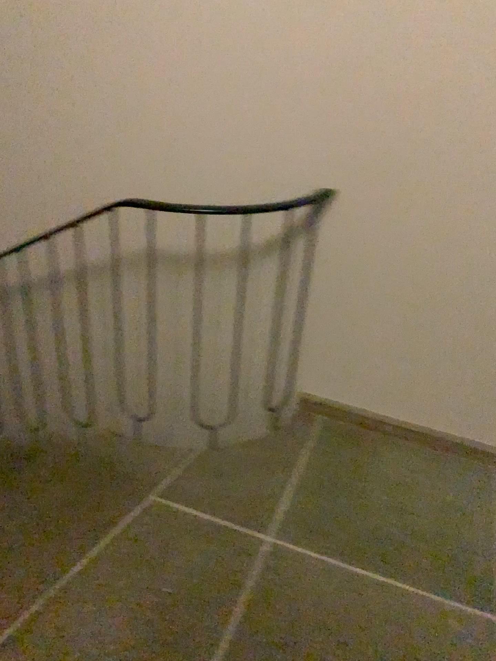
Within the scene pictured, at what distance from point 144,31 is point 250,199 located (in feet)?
2.17

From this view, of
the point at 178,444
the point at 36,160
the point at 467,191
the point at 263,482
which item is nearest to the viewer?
the point at 467,191

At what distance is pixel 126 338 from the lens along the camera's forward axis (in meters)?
2.48

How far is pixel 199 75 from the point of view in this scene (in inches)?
73.3

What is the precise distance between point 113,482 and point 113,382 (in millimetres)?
820

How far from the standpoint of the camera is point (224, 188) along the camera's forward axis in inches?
79.2

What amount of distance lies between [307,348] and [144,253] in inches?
30.2

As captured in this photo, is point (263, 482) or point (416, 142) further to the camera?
point (263, 482)

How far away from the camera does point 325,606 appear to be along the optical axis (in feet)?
4.92

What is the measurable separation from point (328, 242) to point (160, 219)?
671 mm

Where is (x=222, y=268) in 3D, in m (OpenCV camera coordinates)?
(-0.10, -0.22, 2.17)

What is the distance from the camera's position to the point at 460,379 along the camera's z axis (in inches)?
79.0

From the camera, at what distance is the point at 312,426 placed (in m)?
2.20

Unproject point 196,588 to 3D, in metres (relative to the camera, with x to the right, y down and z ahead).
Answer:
(-0.14, 0.73, 1.52)

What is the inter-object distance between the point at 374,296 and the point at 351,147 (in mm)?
532

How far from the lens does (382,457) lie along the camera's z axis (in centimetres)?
205

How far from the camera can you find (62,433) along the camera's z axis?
105 inches

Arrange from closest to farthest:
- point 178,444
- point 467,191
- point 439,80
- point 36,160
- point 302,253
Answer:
point 439,80 → point 467,191 → point 302,253 → point 36,160 → point 178,444

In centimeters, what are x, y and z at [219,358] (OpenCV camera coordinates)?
(-12, 15, 235)

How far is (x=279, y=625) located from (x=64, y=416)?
168 cm

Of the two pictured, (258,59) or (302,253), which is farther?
(302,253)

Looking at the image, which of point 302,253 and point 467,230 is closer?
point 467,230

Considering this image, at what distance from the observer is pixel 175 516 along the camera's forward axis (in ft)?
5.71
